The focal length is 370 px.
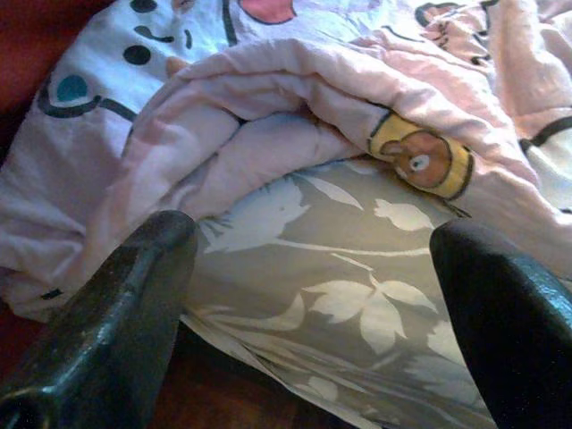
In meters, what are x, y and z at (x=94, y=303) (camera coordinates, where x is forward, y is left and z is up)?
(0.061, 0.033, -0.016)

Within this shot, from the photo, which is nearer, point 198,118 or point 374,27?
point 198,118

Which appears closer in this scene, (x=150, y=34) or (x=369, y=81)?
(x=369, y=81)

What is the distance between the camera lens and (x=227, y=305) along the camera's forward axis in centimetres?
30.3

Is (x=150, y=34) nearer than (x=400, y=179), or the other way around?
(x=400, y=179)

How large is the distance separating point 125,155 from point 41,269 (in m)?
0.125

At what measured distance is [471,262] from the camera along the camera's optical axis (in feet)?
0.265

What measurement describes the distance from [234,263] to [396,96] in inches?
6.37

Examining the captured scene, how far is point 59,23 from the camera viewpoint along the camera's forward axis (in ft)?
0.989

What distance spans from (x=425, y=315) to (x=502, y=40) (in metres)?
0.245

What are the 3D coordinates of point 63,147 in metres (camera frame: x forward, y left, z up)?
(0.276, 0.172, 0.047)

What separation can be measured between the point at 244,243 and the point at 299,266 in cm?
4.4

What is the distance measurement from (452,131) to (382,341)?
0.154m

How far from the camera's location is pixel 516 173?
231 mm

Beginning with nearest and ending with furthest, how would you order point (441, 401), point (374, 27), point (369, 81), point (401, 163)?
point (369, 81)
point (401, 163)
point (441, 401)
point (374, 27)

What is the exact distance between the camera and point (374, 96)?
0.232m

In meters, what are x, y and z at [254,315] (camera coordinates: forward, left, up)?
(0.298, 0.029, -0.087)

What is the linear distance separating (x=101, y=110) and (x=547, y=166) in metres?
0.344

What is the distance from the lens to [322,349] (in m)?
0.301

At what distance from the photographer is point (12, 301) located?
355mm

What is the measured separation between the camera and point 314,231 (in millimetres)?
270

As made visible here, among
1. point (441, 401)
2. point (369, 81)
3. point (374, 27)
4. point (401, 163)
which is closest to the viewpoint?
point (369, 81)

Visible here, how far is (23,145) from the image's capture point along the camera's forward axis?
0.285 m
